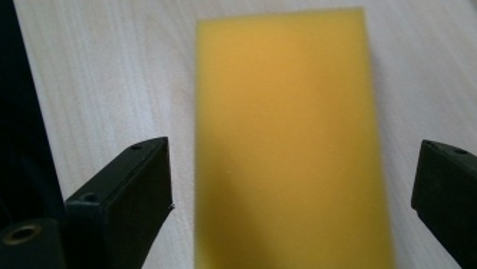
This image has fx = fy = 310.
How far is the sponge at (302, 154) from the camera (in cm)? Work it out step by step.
Real size ≈ 6.9 cm
Edges: (195, 160), (379, 151)
Size in the image = √((379 − 195)² + (160 − 151)²) = 184 px
Distance = focal length × real size / size in the image = 310 × 6.9 / 184 = 11.6 cm
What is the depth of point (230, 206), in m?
0.115
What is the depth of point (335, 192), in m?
0.113
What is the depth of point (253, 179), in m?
0.117
